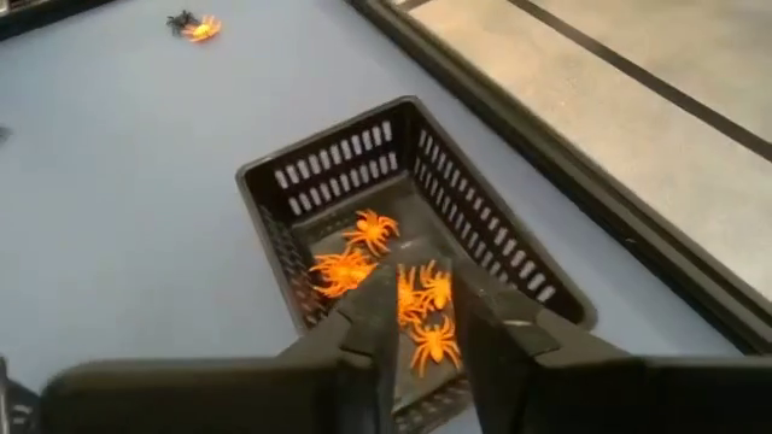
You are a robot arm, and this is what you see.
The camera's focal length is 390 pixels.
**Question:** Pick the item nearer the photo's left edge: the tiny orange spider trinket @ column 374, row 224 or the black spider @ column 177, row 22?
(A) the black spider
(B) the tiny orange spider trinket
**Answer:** (A)

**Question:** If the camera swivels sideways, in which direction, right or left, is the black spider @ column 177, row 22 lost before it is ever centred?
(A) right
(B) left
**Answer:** (A)

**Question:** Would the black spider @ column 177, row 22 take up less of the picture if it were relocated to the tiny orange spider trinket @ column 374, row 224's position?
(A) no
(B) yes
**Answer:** (A)

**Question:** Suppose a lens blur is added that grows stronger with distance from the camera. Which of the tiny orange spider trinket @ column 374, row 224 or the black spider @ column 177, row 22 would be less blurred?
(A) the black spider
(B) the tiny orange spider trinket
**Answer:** (B)

